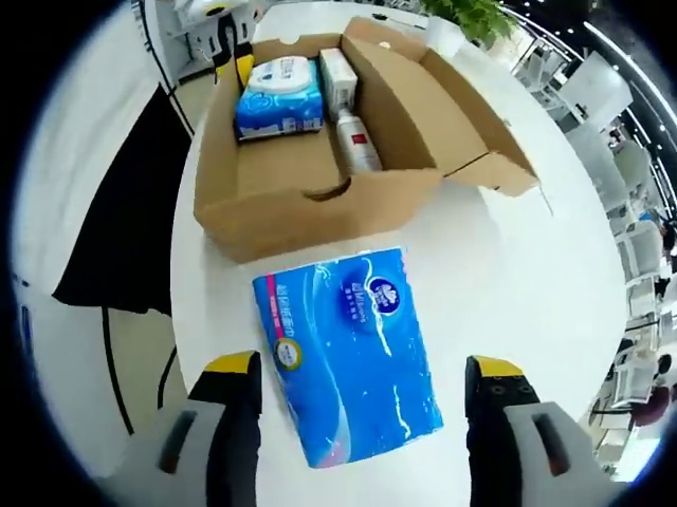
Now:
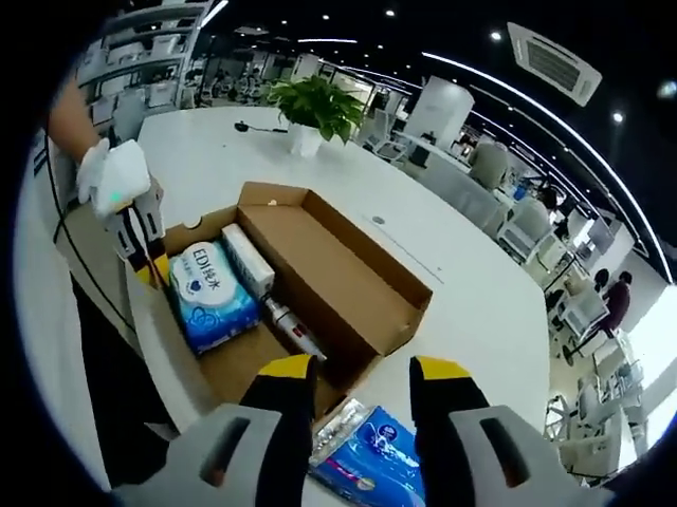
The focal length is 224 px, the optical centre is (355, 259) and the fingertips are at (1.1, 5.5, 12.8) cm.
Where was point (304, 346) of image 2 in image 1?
[354, 152]
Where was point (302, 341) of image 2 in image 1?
[354, 148]
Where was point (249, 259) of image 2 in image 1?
[334, 65]
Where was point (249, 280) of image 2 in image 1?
[328, 86]
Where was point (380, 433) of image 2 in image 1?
[371, 287]
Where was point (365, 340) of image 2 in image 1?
[430, 153]
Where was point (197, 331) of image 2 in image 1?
[245, 109]
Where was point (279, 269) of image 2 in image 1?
[363, 78]
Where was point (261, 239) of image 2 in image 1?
[359, 58]
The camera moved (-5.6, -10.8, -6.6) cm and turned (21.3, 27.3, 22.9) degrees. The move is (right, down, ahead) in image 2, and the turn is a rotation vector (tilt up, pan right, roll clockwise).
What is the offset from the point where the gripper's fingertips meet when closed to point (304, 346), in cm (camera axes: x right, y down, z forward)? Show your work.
Same point in image 1: (354, 152)
Lens distortion: small
With the camera's turn undone = (354, 152) rotated by (-21.3, -27.3, -22.9) degrees = (216, 264)
Disparity in x = 216 - 304 = -88 px
Pixels from centre = 216 - 355 = -139 px
Depth = (focal length * move right - pixels from centre * move ahead) / disparity = (224 * (-5.6) - (-139) * (-6.6)) / (-88) = (-1254.4 - 917.4) / (-88) = -2171.8 / (-88) = 24.7 cm
Right of the camera ≈ -6.1 cm
Down from the camera ≈ 10.4 cm
Offset = (right, down, depth) - fingertips = (-6.1, 10.4, 24.7) - (1.1, 5.5, 12.8) = (-7.2, 4.9, 11.9) cm
Between the fingers? no
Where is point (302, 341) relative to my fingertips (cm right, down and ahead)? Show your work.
Same point in image 1: (354, 148)
Lens distortion: small
With the camera's turn undone = (354, 148) rotated by (-21.3, -27.3, -22.9) degrees = (215, 261)
Disparity in x = 215 - 302 = -87 px
Pixels from centre = 215 - 355 = -140 px
Depth = (focal length * move right - pixels from centre * move ahead) / disparity = (224 * (-5.6) - (-140) * (-6.6)) / (-87) = (-1254.4 - 924) / (-87) = -2178.4 / (-87) = 25.0 cm
Right of the camera ≈ -6.4 cm
Down from the camera ≈ 9.9 cm
Offset = (right, down, depth) - fingertips = (-6.4, 9.9, 25.0) - (1.1, 5.5, 12.8) = (-7.5, 4.4, 12.2) cm
Between the fingers? no
